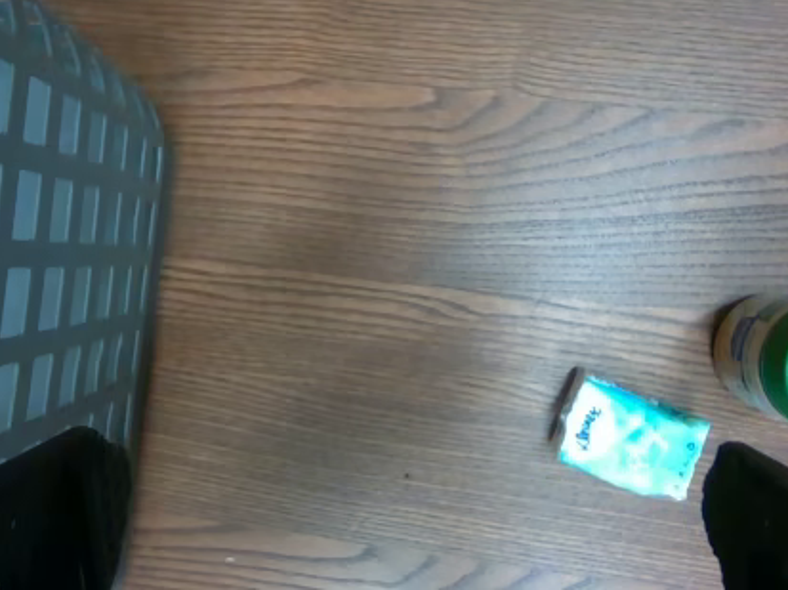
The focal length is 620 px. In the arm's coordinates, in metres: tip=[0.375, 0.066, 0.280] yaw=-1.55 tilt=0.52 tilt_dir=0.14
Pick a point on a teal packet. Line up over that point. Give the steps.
Teal packet: at (630, 440)
Where the gripper would land: (440, 330)
Gap right in the image ≈ 0.107 m
Gap up in the image ≈ -0.057 m
Image right, in the arm's axes = (cos(yaw), sin(yaw)) = (cos(-1.55), sin(-1.55)) = (0.021, -1.000)
Image up, in the arm's axes = (-sin(yaw), cos(yaw)) = (1.000, 0.021)
Move = gap right · image right + gap up · image up = 0.107 · (0.021, -1.000) + (-0.057) · (1.000, 0.021) = (-0.055, -0.108) m
New position = tip + move = (0.375, 0.066) + (-0.055, -0.108) = (0.320, -0.042) m
Distance to move = √((-0.055)² + (-0.108)²) = 0.121 m
Lined up before moving (within 0.02 m)? 0.121 ≥ 0.02, so no
